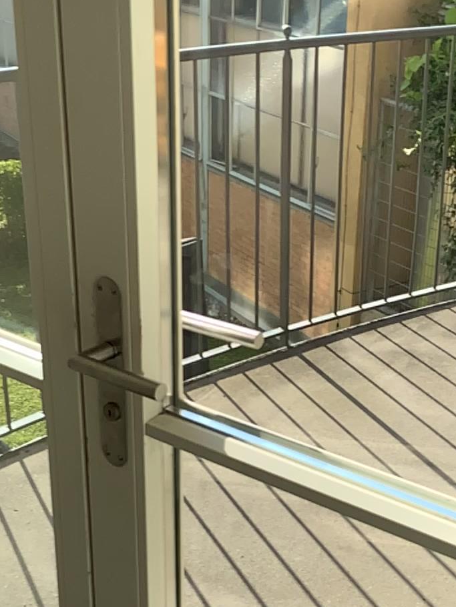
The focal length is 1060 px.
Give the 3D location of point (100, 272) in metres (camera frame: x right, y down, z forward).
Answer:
(-0.14, -0.03, 1.16)

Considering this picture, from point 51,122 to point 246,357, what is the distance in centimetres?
176

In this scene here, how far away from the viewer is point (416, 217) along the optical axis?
11.2 ft

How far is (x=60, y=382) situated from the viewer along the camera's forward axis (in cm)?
124

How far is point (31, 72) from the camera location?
1.15 meters

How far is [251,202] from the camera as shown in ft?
8.82

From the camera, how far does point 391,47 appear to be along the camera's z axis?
10.0 ft

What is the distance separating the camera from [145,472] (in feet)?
4.11

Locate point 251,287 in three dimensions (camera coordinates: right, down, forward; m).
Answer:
(0.06, -0.04, 2.79)

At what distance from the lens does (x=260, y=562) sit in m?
2.51

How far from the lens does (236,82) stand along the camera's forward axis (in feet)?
8.29

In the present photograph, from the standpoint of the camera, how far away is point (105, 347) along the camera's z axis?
47.1 inches

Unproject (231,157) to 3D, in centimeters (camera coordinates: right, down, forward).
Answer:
(1, -34, 258)
